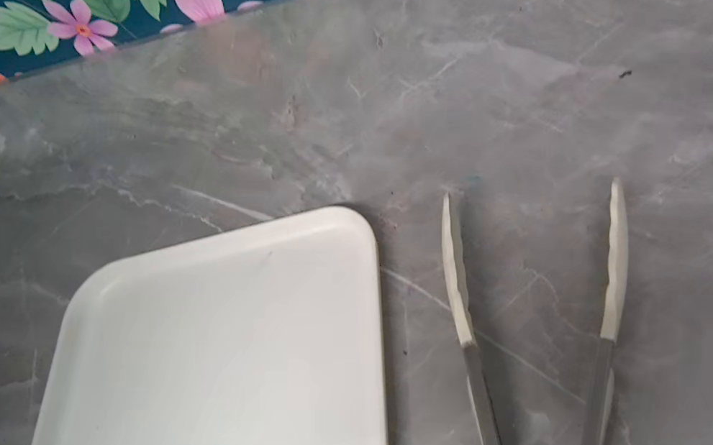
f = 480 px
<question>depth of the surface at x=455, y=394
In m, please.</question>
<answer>~0.254 m</answer>
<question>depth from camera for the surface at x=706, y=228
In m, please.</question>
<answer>~0.238 m</answer>
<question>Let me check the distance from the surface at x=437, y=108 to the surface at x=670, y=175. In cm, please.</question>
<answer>~16.8 cm</answer>
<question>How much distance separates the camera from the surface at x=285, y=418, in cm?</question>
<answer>~28.6 cm</answer>
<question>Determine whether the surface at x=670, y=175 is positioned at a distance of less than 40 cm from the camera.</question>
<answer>yes</answer>
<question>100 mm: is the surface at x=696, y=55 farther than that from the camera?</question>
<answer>yes</answer>
